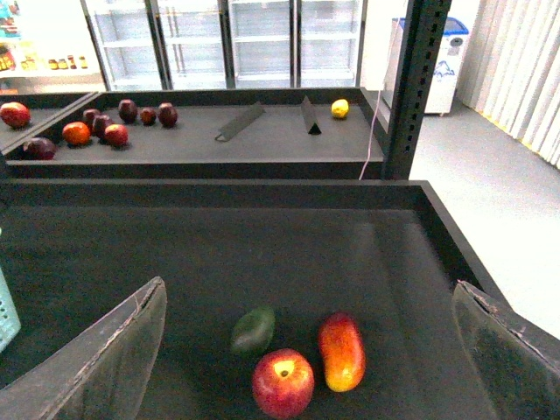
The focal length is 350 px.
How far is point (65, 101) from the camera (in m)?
1.570
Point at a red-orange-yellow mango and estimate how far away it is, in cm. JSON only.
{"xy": [341, 350], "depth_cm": 48.5}
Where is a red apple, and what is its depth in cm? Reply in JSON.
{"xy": [283, 382], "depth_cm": 43.7}
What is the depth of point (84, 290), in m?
0.636
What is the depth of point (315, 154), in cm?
111.5
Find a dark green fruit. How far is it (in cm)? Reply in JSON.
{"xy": [255, 330], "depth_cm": 51.5}
